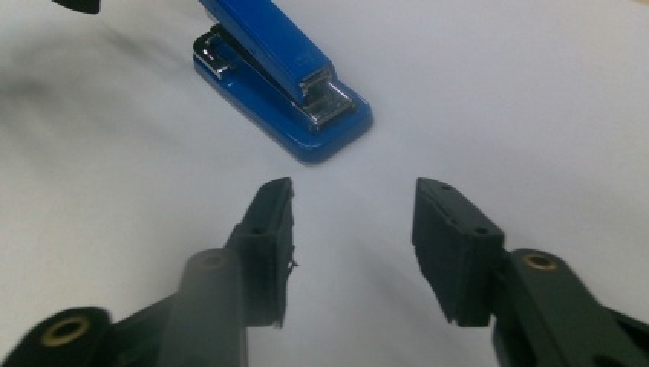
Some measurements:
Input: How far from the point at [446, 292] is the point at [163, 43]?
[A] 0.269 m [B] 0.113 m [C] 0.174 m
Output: [A]
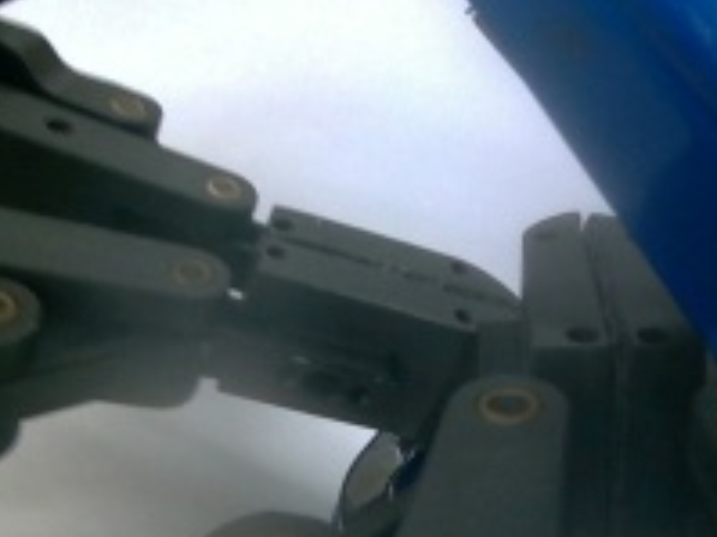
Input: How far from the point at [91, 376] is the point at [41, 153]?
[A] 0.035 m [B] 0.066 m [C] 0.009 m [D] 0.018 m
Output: [A]
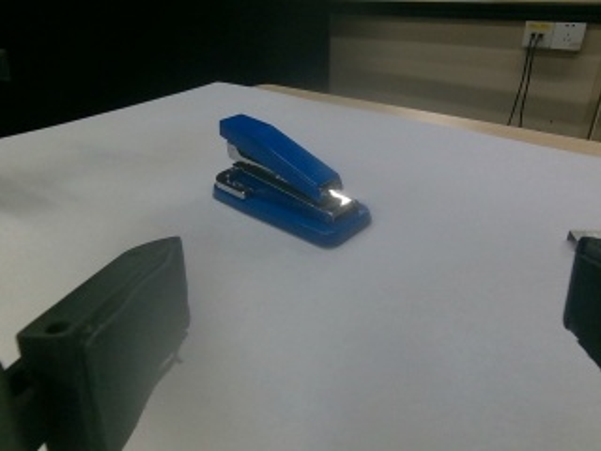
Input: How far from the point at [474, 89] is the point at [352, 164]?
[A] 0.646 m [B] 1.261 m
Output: [B]
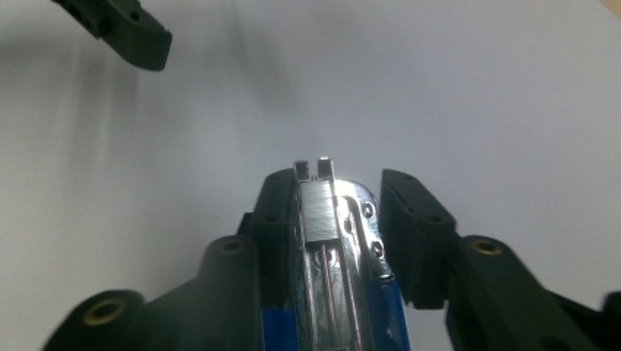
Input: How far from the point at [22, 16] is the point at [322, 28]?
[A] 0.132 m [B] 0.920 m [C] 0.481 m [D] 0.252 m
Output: [D]
